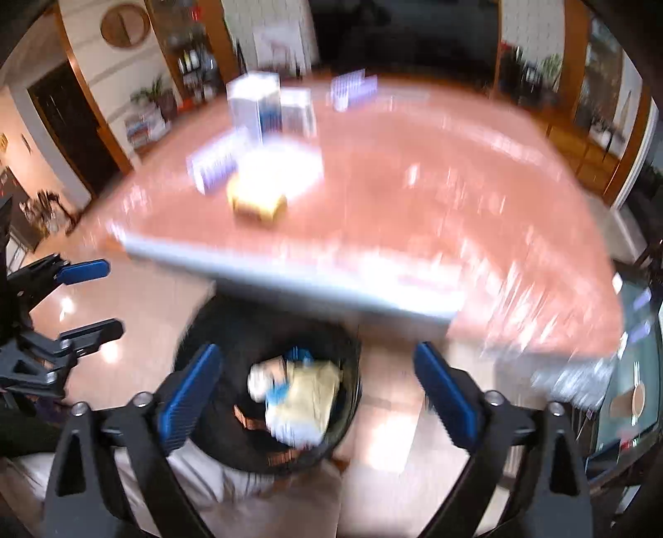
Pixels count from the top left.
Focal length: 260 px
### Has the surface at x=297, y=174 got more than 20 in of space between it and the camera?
No.

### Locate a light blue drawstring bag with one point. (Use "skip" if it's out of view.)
skip

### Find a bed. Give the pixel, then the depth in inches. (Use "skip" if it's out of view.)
skip

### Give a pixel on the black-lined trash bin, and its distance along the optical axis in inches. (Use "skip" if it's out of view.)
x=207, y=331, 13 in

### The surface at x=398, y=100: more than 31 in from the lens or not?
No.

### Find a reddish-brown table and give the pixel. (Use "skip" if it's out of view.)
x=414, y=199

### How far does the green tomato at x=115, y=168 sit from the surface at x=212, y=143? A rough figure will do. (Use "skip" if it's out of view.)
skip

